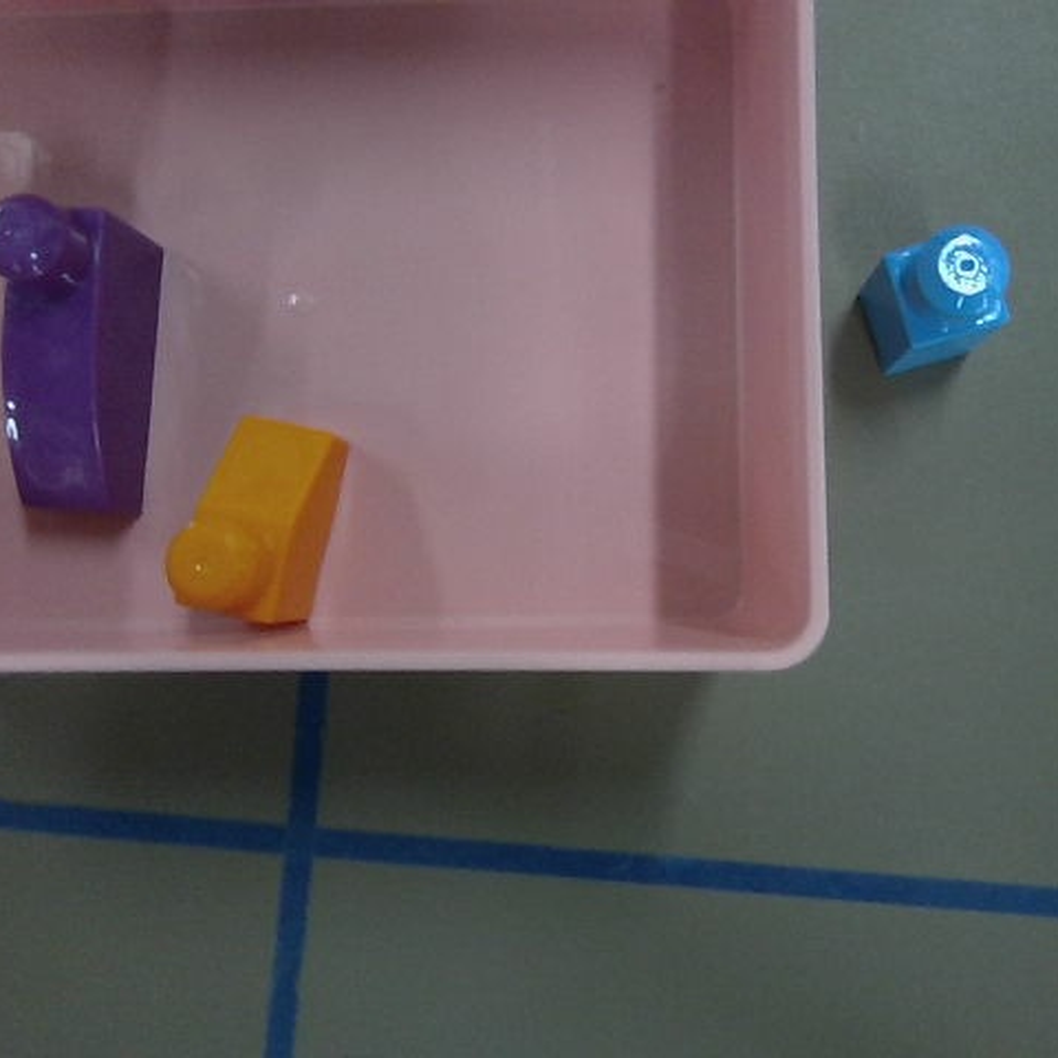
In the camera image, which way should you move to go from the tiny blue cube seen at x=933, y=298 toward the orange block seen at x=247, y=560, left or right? Left.
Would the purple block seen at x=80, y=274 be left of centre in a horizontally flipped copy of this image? No.
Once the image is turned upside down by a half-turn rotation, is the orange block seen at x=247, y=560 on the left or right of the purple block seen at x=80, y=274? Left.
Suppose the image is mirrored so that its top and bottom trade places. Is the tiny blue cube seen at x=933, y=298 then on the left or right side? Right.
